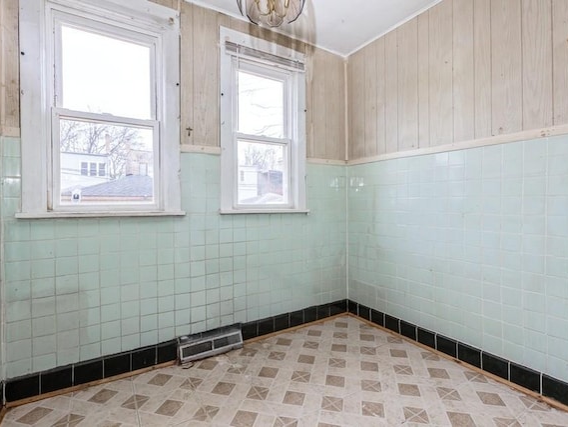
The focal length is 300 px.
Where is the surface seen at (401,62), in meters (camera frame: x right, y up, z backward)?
(0.97, 1.24, -2.45)

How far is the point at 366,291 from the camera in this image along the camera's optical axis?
280cm

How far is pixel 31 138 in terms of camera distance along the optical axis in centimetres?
174

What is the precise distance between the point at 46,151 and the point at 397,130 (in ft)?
8.05

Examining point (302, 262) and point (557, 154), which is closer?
point (557, 154)

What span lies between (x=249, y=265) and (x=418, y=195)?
57.6 inches

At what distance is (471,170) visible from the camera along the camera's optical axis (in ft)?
6.53

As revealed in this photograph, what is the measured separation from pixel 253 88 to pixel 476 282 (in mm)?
2243

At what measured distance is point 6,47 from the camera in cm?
168

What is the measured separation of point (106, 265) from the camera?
195 centimetres

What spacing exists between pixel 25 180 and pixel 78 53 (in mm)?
844

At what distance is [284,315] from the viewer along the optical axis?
2626mm

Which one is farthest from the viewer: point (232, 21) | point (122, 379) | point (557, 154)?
point (232, 21)

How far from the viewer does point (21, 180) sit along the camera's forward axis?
1.72 metres

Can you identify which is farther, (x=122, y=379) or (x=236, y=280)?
(x=236, y=280)

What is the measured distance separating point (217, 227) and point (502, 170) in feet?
6.45

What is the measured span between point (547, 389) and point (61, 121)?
3195mm

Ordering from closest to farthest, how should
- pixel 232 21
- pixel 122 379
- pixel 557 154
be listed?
1. pixel 557 154
2. pixel 122 379
3. pixel 232 21

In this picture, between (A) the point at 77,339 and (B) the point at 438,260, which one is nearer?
(A) the point at 77,339

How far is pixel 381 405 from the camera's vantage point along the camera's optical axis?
1612 mm

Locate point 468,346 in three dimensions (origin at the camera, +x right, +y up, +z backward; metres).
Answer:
(1.25, -0.90, -2.01)

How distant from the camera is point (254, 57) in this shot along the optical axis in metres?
2.48

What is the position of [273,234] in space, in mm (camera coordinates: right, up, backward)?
(-91, -179, -2586)
